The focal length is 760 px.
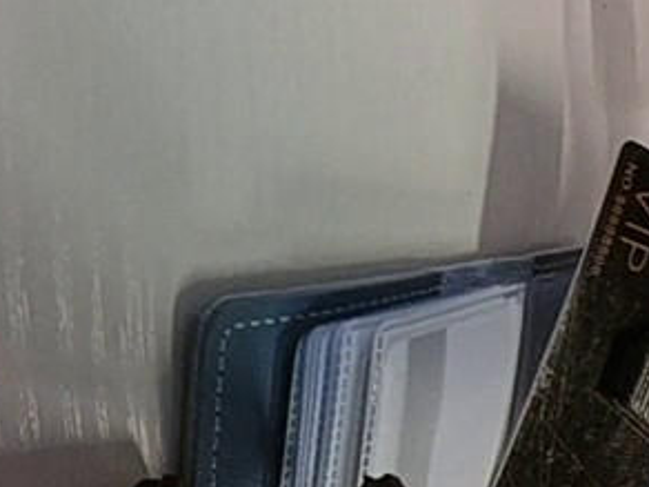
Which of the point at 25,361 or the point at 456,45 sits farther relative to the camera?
the point at 456,45

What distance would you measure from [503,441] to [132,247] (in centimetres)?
10.7

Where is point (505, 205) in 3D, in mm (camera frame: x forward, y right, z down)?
(169, 41, -8)

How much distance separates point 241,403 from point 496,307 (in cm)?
6.6

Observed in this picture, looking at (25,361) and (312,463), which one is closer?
(25,361)

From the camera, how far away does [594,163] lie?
8.38 inches

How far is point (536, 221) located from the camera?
0.602 ft

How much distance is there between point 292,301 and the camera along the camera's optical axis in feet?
0.36

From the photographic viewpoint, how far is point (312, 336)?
111 mm

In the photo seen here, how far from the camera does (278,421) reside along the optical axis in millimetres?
111

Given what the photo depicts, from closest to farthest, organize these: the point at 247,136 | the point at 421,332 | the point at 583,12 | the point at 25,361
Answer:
the point at 25,361
the point at 247,136
the point at 421,332
the point at 583,12

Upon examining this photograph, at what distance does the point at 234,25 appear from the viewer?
0.10 metres

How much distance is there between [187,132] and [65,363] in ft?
0.11

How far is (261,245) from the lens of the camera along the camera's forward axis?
0.363 ft

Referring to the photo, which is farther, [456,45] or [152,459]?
[456,45]

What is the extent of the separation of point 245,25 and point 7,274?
0.157ft

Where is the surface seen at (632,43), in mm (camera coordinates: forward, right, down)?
(234, 104, -64)

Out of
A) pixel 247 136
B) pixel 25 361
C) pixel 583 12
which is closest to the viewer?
pixel 25 361

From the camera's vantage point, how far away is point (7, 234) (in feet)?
0.26

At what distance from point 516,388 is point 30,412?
0.11m

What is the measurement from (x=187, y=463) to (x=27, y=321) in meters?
0.03

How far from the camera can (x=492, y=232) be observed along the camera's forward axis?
0.17 m

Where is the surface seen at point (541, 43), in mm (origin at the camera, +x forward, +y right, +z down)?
(177, 54, -48)
